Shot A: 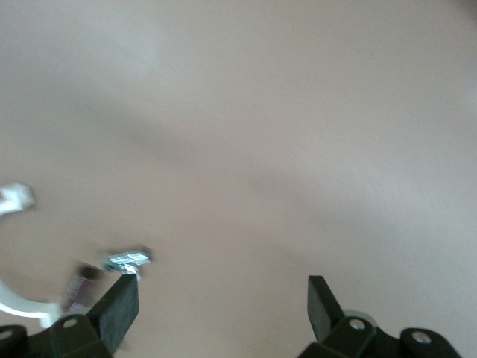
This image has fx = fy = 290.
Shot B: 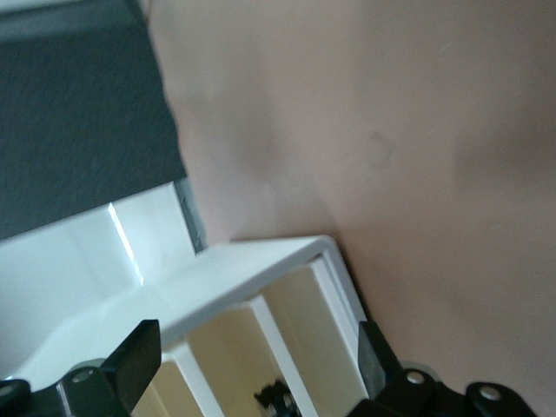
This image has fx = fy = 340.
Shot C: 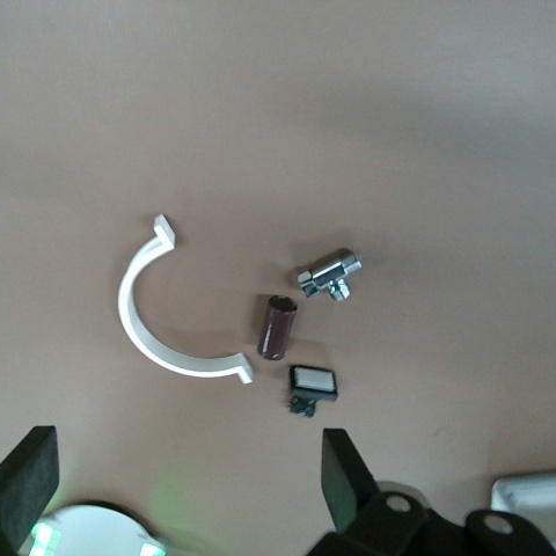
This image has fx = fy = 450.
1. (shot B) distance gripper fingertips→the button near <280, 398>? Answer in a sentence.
Measured at the fingertips, my distance to the button near <280, 398> is 18.6 cm.
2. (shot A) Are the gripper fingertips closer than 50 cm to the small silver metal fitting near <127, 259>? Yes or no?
yes
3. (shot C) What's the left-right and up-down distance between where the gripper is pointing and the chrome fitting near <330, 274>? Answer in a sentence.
To line the gripper up with the chrome fitting near <330, 274>, it should move 11.5 cm right and 4.8 cm up.
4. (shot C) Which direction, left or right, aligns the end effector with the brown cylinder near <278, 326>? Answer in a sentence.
In the photo, the brown cylinder near <278, 326> is found to the right of the gripper.
